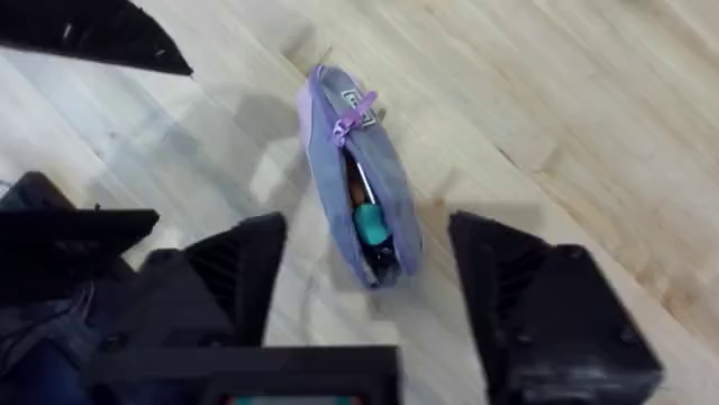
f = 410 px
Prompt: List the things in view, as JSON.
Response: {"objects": ["zippered pouch", "teal item inside the pouch", "black gripper fingers", "wooden surface"]}

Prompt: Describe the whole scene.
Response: A small purple and grey zippered pouch lies partly open, with a teal item and some darker things showing inside. Black gripper fingers reach in on either side of it, and other dark parts show at the left and bottom edges. The background is pale wood grain with soft shadows.

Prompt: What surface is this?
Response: Light wood

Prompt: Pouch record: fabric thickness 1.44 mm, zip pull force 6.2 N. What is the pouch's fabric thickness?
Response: 1.44 mm

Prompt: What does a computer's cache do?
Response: It keeps frequently used data close at hand so it can be accessed faster.

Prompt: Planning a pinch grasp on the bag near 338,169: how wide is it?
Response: approx. 79 millimeters

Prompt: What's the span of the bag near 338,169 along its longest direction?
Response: approx. 223 millimeters

